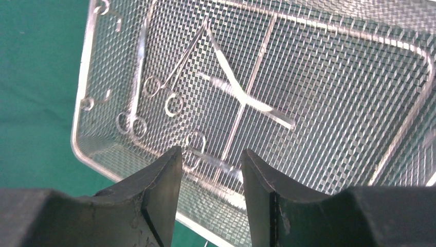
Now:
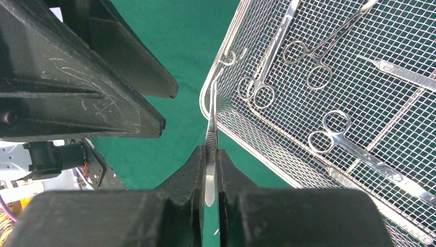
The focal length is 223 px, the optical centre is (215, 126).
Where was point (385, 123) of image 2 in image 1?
[227, 136]
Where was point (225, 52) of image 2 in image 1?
[83, 100]
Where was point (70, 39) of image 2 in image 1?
out of view
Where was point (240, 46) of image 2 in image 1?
[99, 90]
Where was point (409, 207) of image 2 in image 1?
hidden
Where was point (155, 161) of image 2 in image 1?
hidden
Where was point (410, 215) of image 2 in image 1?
hidden
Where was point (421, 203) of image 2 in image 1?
hidden
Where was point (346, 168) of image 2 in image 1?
[212, 177]
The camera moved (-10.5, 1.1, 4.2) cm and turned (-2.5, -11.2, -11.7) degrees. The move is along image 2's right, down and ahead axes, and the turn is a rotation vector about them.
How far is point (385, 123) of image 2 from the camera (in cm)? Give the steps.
Match in image 1: (227, 136)
Lens distortion: small
With the camera's turn undone = (227, 136) rotated by (2.5, 11.2, 11.7) degrees = (270, 133)
Shift in x = 270 - 385 = -115 px
Pixels from centre = 270 - 215 = 55 px
Depth = (focal length * move right - pixels from centre * move ahead) / shift = (223 * (-10.5) - 55 * 4.2) / (-115) = (-2341.5 - 231) / (-115) = -2572.5 / (-115) = 22.4 cm
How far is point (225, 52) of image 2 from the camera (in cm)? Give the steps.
Match in image 1: (83, 100)
Lens distortion: small
With the camera's turn undone = (83, 100) rotated by (2.5, 11.2, 11.7) degrees = (143, 73)
Shift in x = 143 - 225 = -82 px
Pixels from centre = 143 - 215 = -72 px
Depth = (focal length * move right - pixels from centre * move ahead) / shift = (223 * (-10.5) - (-72) * 4.2) / (-82) = (-2341.5 - (-302.4)) / (-82) = -2039.1 / (-82) = 24.9 cm
